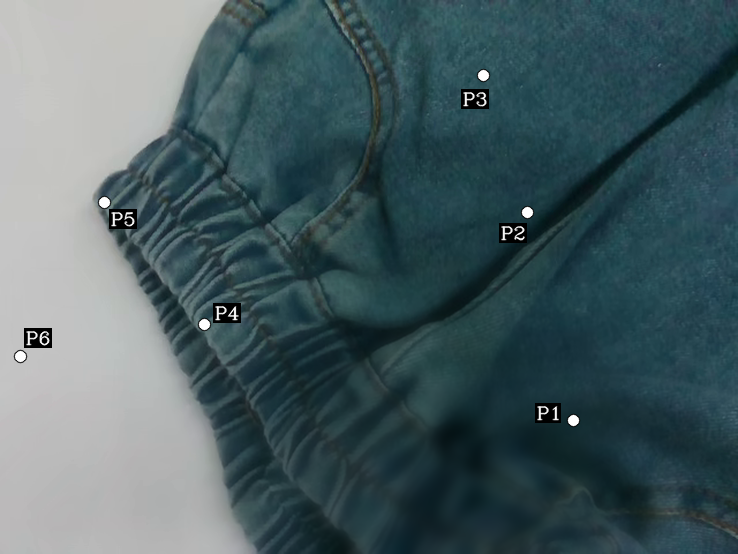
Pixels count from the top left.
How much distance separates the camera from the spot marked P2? 9.8 inches
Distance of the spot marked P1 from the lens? 9.1 inches
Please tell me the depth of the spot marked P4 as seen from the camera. 9.4 inches
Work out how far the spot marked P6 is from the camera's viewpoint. 10.1 inches
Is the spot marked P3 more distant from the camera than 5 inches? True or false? True
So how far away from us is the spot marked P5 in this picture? 10.0 inches
